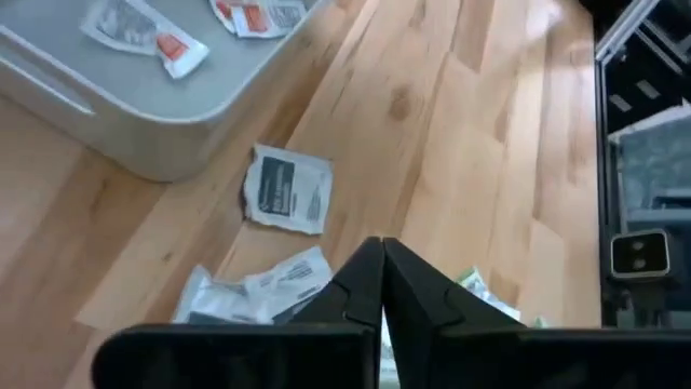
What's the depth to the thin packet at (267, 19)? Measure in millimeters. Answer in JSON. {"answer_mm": 243}
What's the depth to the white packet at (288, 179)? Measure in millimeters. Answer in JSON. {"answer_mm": 217}
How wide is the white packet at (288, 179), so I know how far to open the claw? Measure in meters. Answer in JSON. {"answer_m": 0.053}
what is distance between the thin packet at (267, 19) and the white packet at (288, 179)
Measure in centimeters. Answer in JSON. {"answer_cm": 11.8}
